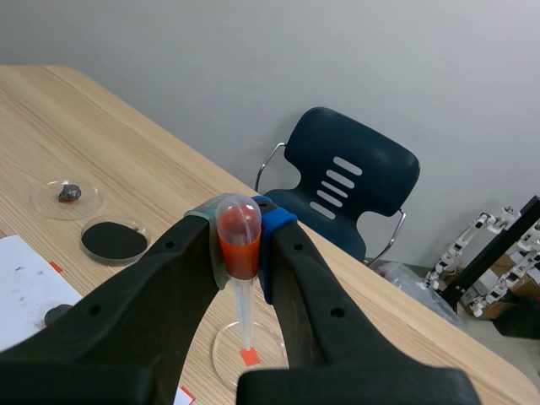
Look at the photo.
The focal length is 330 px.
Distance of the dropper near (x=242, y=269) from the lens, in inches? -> about 4.2in
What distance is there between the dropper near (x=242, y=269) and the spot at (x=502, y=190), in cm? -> about 180.2cm
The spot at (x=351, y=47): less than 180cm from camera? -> yes
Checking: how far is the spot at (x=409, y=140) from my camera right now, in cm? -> about 135.0cm
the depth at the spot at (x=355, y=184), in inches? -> about 44.9in
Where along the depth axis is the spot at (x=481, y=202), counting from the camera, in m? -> about 1.588m
